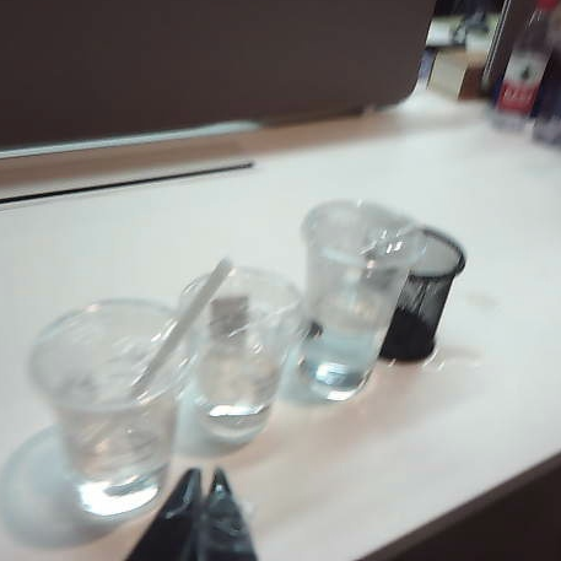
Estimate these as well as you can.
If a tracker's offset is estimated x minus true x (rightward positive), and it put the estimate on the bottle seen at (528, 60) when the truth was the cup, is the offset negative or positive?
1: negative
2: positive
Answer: 2
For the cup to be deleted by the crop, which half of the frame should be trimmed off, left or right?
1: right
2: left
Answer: 2
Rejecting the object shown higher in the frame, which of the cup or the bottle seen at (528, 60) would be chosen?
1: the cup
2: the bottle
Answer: 1
